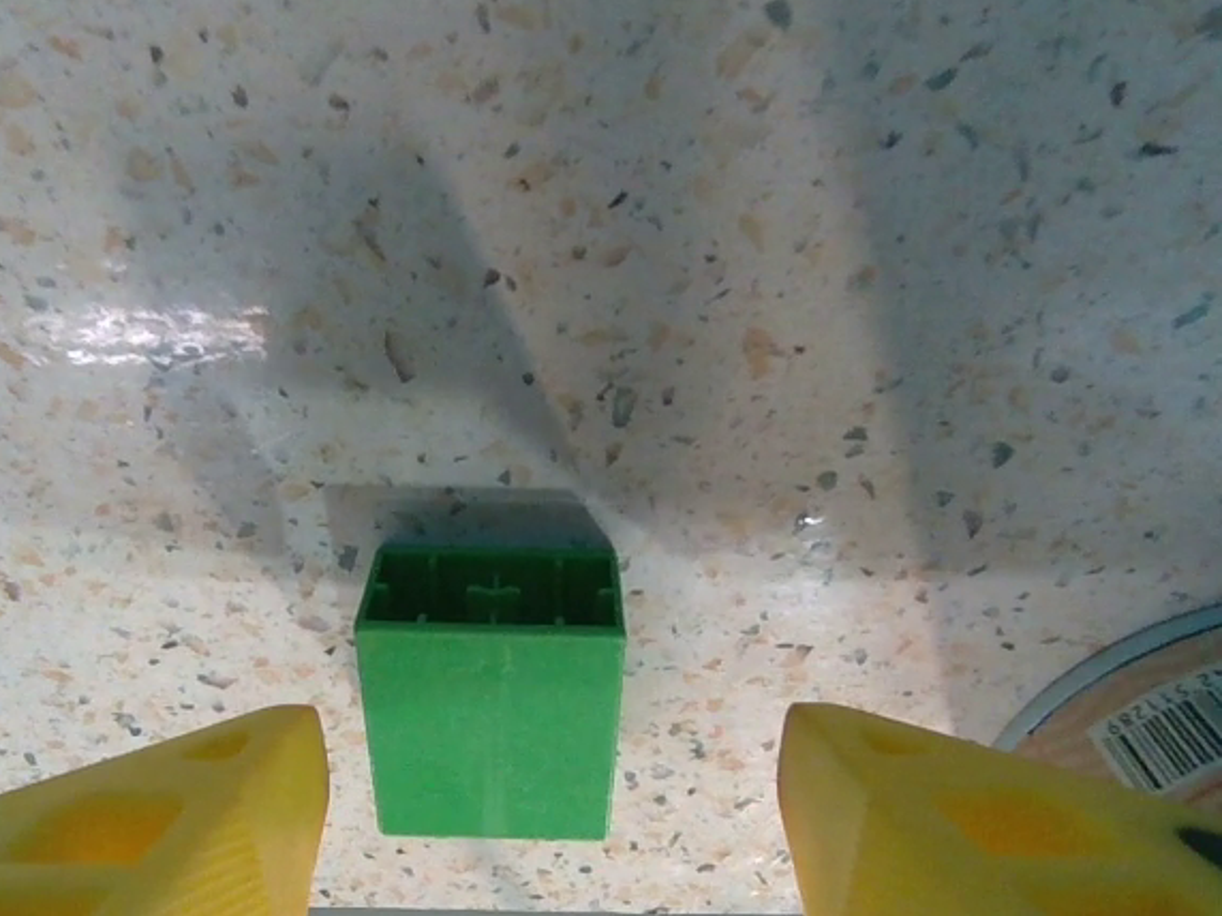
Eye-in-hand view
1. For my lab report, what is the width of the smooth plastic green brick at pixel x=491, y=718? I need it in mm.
I'd say 31mm.
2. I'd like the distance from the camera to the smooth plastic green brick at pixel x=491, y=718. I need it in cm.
Around 10.1cm.
